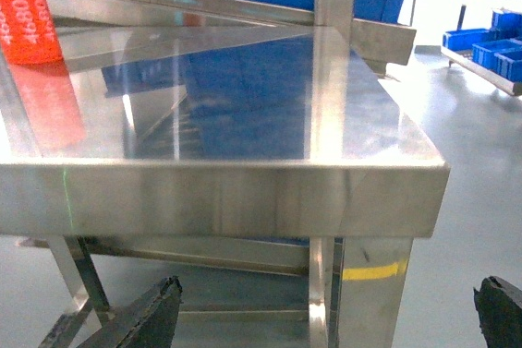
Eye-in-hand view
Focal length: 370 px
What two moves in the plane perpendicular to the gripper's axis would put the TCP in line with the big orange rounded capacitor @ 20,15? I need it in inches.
left by 10.3 inches, up by 2.0 inches
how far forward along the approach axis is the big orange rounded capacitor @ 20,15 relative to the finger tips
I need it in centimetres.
29.4 centimetres
